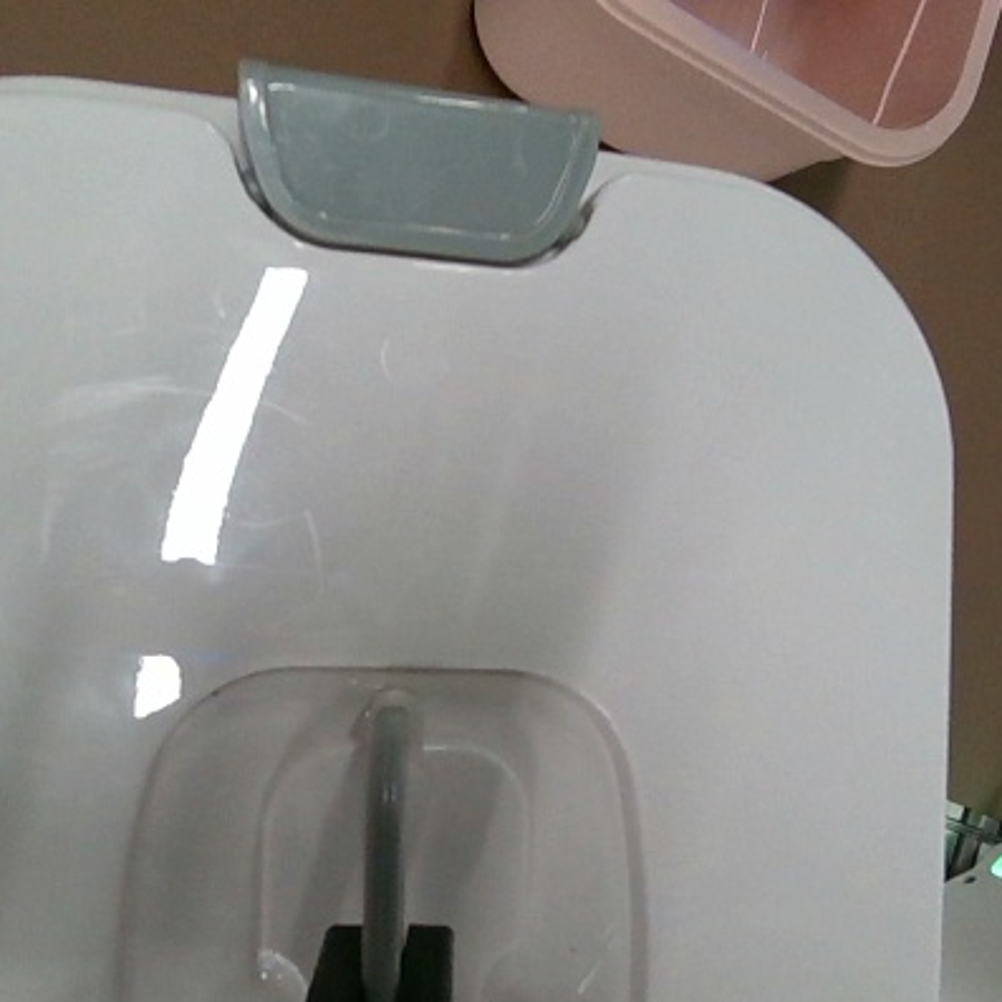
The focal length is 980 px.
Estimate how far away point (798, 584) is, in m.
0.19
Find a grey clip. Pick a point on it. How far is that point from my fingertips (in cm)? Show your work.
Where the fingertips would meet: pixel (385, 986), depth ≈ 16.4 cm
Grey clip: pixel (357, 162), depth ≈ 16.0 cm
Ahead = object depth − fingertip depth = 16.0 − 16.4 = -0.4 cm
Right of the fingertips ≈ -0.4 cm
Down from the fingertips ≈ -13.7 cm
Straight-line distance = √(ahead² + right² + down²) = √((-0.4)² + (-0.4)² + (-13.7)²) = 13.7 cm
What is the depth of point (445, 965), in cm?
14.5
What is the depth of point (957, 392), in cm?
64.8
